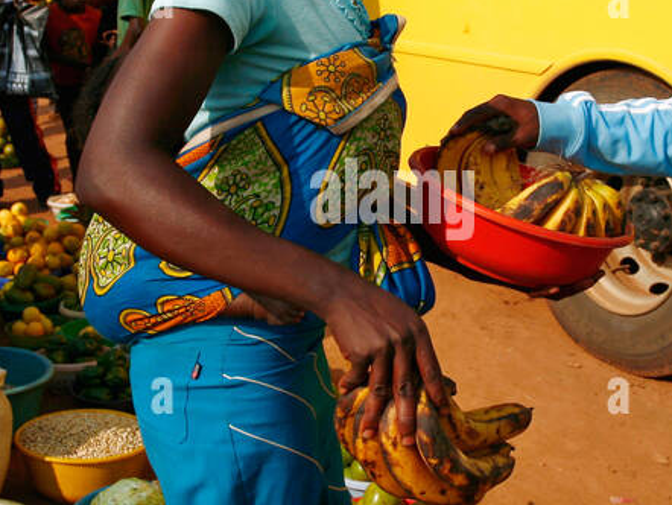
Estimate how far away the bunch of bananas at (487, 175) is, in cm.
235.5
